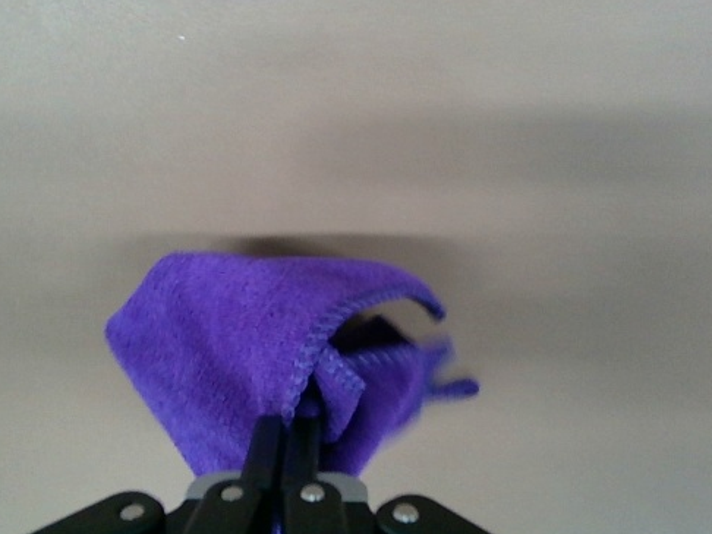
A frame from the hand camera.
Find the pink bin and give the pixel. I can't answer that: there isn't a pink bin in the photo.
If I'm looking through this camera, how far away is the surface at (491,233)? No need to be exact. 26 centimetres
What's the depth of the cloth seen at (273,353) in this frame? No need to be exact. 16 centimetres
